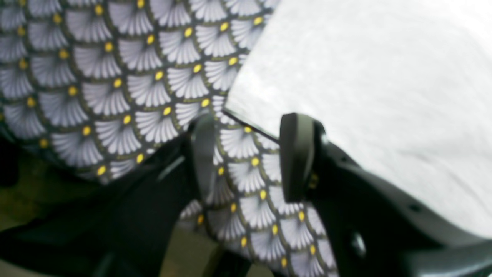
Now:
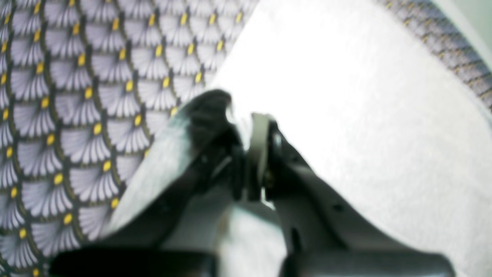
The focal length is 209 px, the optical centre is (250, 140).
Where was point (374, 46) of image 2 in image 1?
out of view
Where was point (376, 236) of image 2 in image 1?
on the gripper
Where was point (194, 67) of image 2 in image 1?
out of view
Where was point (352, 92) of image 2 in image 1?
out of view
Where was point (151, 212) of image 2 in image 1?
on the gripper
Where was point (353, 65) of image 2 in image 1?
out of view
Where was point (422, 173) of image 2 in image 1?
out of view
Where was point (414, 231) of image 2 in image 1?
out of view
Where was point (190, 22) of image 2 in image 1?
out of view
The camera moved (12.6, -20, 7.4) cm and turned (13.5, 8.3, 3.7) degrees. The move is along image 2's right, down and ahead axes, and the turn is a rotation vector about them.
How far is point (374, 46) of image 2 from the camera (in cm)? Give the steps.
Same point in image 1: out of view, so can't triangulate
Depth by eye ≈ 27.4 cm
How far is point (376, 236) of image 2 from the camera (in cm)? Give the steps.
Same point in image 1: it moves with the camera, so can't triangulate
Depth by eye ≈ 5.5 cm
